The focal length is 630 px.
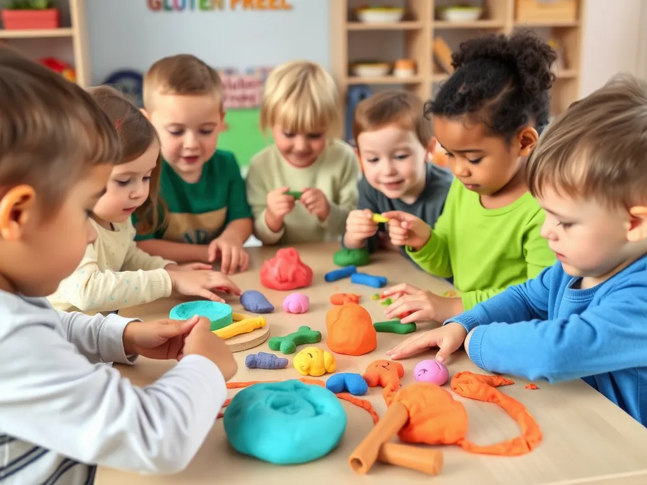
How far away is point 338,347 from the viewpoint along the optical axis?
95 cm

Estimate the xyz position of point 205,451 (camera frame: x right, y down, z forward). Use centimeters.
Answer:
(-13, 23, 70)

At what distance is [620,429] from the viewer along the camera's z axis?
0.74 metres

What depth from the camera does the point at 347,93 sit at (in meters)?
3.29

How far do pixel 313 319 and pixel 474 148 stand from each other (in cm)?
44

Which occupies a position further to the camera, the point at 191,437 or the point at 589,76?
the point at 589,76

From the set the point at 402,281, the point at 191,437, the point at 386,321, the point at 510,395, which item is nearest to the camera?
the point at 191,437

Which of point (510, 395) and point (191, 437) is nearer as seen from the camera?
point (191, 437)

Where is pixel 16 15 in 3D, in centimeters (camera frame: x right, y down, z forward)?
(-137, -102, 283)

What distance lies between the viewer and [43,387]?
582mm

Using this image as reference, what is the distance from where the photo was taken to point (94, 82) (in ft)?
10.2

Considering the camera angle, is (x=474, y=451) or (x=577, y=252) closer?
(x=474, y=451)

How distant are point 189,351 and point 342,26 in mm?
2617

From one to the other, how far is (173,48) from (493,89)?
239 centimetres

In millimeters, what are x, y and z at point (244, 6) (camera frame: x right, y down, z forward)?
(-397, -1190, 3197)

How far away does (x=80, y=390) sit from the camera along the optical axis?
59 cm

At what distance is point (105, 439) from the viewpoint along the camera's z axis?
0.59 meters

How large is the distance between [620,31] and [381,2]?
141 cm

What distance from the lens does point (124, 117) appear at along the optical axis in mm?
1173

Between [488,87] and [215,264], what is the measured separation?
2.45 feet

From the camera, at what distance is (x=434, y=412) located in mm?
708

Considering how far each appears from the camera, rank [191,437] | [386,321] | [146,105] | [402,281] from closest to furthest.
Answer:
[191,437], [386,321], [402,281], [146,105]

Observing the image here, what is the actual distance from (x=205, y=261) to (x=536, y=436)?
0.98 metres
